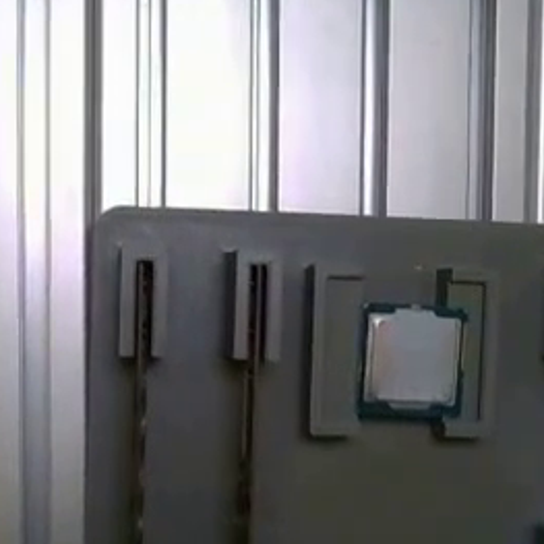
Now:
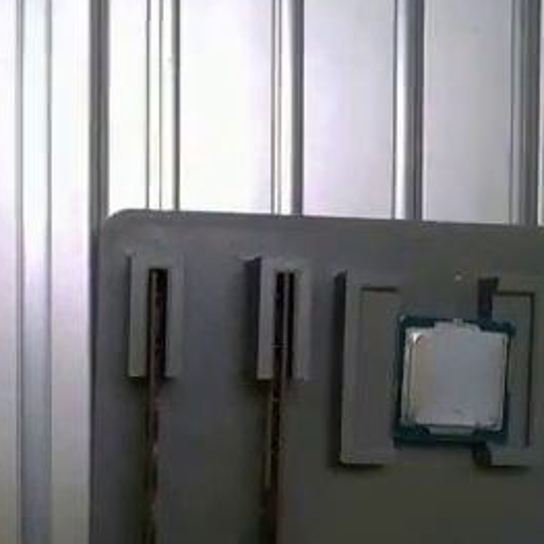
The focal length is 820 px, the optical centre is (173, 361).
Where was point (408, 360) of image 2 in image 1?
[371, 343]
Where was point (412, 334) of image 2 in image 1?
[375, 319]
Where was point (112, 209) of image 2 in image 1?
[105, 206]
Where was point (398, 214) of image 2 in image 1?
[365, 207]
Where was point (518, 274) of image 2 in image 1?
[471, 265]
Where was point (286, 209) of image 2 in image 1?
[263, 204]
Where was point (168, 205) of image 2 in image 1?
[156, 201]
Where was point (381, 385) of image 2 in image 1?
[346, 365]
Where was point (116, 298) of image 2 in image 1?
[108, 287]
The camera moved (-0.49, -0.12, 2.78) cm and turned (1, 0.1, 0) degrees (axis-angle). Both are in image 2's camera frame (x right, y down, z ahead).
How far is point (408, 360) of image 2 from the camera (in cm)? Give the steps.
In image 1: (371, 343)
Lens distortion: small
Corrected for the turn = (371, 343) rotated by (-1, -0.1, 0) degrees = (369, 357)
Parallax in x = 369 - 408 = -39 px
Pixels from centre = 369 - 173 = 196 px
Depth = (focal length * move right - pixels from centre * move ahead) / parallax = (820 * (-0.49) - 196 * 2.78) / (-39) = (-401.8 - 544.88) / (-39) = -946.68 / (-39) = 24.3 cm
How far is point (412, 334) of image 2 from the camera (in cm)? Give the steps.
In image 1: (375, 319)
Lens distortion: small
Corrected for the turn = (375, 319) rotated by (-1, -0.1, 0) degrees = (373, 333)
Parallax in x = 373 - 412 = -39 px
Pixels from centre = 373 - 173 = 200 px
Depth = (focal length * move right - pixels from centre * move ahead) / parallax = (820 * (-0.49) - 200 * 2.78) / (-39) = (-401.8 - 556) / (-39) = -957.8 / (-39) = 24.6 cm
